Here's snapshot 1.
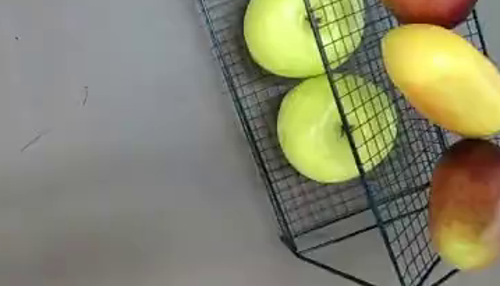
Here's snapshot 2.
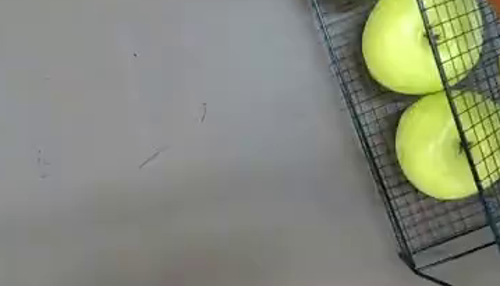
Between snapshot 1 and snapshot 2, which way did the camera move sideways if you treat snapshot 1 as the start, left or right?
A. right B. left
B. left
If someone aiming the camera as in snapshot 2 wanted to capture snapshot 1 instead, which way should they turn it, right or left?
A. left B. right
B. right
